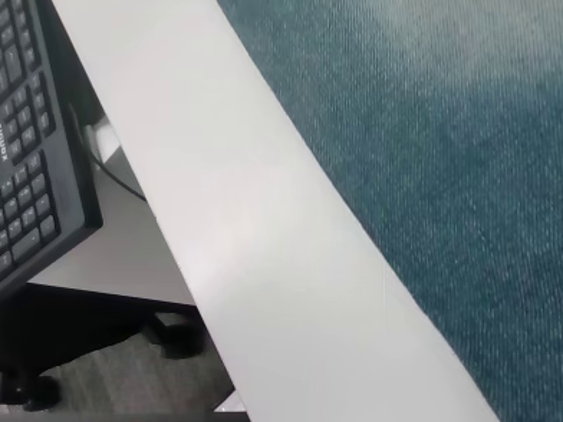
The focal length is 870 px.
Work out how far the surface at (273, 115) is from the keyboard at (9, 111). Approximately 42.7 cm.
Which is more close to camera, the surface at (253, 241) or the keyboard at (9, 111)? The surface at (253, 241).
Could you check if the surface at (394, 15) is closer to the camera than 48 cm? Yes.
quick q: the surface at (484, 91) under 50 cm from the cam? Yes.
How far do you reckon the surface at (287, 405) is from the surface at (253, 241)? Approximately 5.3 cm.
